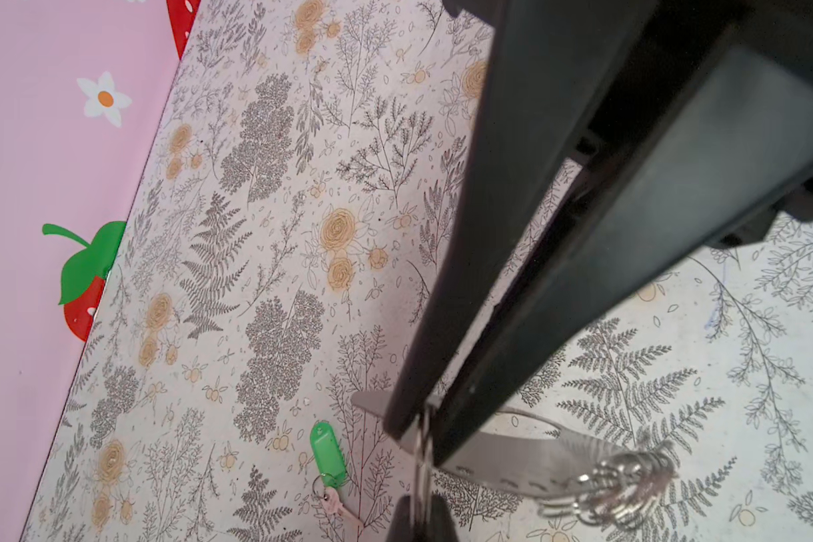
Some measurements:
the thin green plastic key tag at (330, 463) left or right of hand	Left
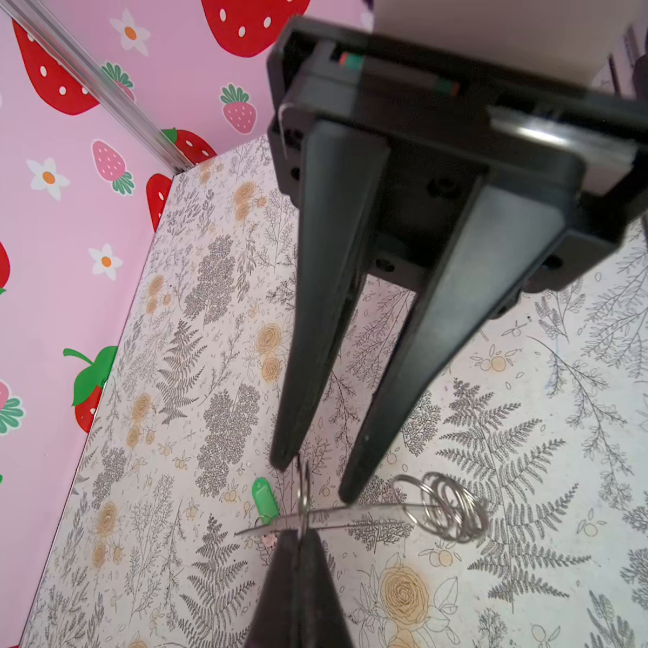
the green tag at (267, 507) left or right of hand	Left
